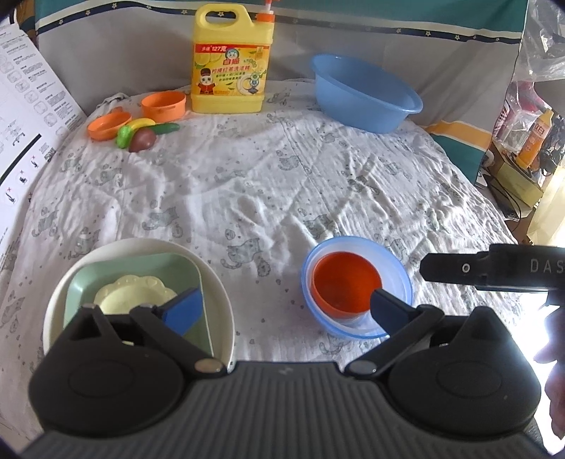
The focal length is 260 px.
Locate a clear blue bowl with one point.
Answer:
(399, 268)

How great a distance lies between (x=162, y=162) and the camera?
35.5 centimetres

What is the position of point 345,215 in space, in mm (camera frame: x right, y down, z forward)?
(79, -15, 339)

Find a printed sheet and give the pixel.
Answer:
(25, 106)

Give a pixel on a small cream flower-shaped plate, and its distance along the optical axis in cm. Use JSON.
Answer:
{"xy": [134, 297], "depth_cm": 20.8}

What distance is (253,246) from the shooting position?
28.2 centimetres

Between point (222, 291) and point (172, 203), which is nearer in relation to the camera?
point (222, 291)

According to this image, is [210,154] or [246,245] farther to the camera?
[210,154]

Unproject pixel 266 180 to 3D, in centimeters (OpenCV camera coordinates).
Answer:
(-2.6, -6.5, 36.4)

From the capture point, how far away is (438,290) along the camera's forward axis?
27.7 cm

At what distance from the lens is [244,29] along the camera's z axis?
0.371m

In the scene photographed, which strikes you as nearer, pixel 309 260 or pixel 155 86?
pixel 309 260

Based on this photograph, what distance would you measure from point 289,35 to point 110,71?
46.5 centimetres

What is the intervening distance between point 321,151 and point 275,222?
196 mm

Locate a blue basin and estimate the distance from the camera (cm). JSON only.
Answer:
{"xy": [364, 95], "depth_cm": 43.2}

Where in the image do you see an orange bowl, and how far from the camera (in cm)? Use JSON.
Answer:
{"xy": [343, 286], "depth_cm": 24.7}

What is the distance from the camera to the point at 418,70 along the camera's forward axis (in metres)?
0.585

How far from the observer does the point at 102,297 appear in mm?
197

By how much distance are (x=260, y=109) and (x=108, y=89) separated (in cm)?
41.8

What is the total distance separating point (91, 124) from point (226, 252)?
0.403 meters

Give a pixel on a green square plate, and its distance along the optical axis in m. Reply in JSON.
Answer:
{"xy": [134, 272], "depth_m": 0.225}

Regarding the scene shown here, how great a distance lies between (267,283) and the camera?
0.832 feet

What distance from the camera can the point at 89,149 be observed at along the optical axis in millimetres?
357
